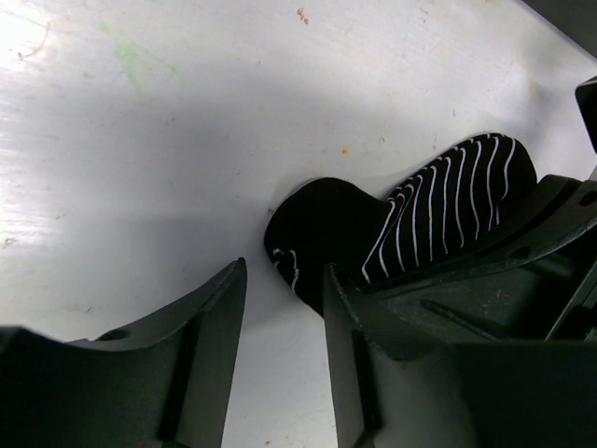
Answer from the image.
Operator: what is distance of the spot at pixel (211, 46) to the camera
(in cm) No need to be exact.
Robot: 12 centimetres
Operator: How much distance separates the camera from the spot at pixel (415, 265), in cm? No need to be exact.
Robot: 19 centimetres
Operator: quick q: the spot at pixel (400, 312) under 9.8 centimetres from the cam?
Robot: no
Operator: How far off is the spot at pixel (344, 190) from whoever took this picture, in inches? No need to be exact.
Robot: 6 inches
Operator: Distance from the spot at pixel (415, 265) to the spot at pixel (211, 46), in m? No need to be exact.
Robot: 0.14 metres
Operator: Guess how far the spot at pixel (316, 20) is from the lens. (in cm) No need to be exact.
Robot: 14 centimetres
